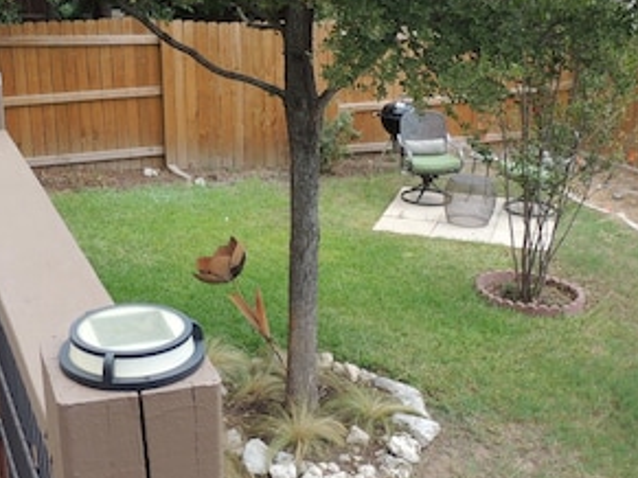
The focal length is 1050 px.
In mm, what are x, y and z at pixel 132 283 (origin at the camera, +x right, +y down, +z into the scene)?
(-1546, 373, 8707)

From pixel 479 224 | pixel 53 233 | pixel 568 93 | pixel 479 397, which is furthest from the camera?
pixel 479 224

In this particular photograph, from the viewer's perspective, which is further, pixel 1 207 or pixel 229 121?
pixel 229 121

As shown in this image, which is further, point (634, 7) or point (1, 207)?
point (634, 7)

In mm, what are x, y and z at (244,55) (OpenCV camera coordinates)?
(-869, -2126, 12252)

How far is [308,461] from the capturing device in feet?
20.3

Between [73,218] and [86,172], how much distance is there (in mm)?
1844

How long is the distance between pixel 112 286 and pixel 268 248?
1.86 m

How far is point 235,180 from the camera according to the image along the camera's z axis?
12441mm

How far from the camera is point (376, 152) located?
13693 mm

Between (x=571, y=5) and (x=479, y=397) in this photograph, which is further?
(x=479, y=397)

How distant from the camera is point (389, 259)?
975 cm

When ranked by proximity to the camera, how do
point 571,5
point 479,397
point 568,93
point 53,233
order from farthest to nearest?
point 568,93 > point 479,397 > point 571,5 > point 53,233

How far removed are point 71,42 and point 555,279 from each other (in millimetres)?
6112

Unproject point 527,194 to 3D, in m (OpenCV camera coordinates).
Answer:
(1.75, -0.38, 8.91)

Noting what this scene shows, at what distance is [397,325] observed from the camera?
8.28 meters

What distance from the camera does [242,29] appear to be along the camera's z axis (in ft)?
39.5

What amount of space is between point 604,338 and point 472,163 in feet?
15.7

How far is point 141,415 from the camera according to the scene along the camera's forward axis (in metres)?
0.96

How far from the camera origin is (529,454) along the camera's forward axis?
21.5 feet

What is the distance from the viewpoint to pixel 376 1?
537 cm

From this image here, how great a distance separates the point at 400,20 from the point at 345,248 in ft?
15.7

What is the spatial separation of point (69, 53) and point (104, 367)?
11.6m
